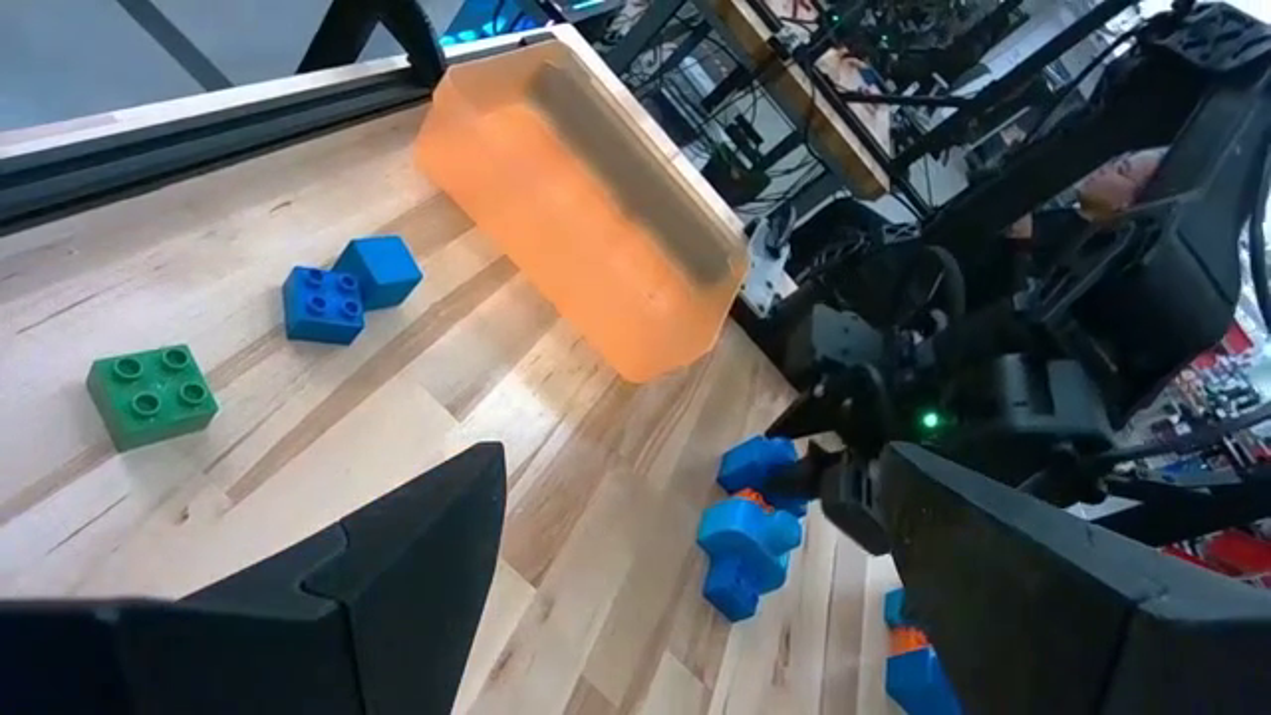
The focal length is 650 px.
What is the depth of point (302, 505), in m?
0.28
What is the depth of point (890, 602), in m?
0.57
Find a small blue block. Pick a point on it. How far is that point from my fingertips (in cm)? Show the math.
Where the fingertips would meet: pixel (699, 475), depth ≈ 11.0 cm
Small blue block: pixel (729, 592), depth ≈ 41.8 cm
Ahead = object depth − fingertip depth = 41.8 − 11.0 = 30.8 cm
Right of the fingertips ≈ 4.8 cm
Down from the fingertips ≈ 13.0 cm
Distance = √(ahead² + right² + down²) = √(30.8² + 4.8² + 13.0²) = 33.8 cm
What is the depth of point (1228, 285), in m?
0.32
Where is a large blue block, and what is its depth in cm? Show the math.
Position in the image: (761, 455)
Opposite edges: (762, 491), (778, 440)
Size in the image = √((778 − 762)² + (491 − 440)²) = 53 px
Physical size ≈ 3.9 cm
Depth = focal length × physical size ÷ size in the image = 650 × 3.9 ÷ 53 = 47.8 cm
